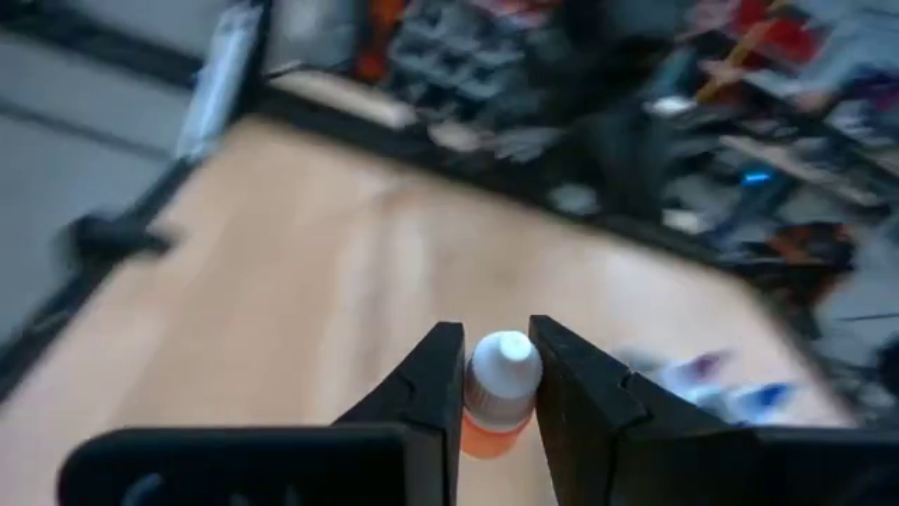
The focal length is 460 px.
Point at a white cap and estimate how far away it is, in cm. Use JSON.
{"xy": [503, 373], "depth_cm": 8.7}
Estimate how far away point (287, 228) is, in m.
0.372
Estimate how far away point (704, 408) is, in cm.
26.0
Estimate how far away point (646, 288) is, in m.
0.535
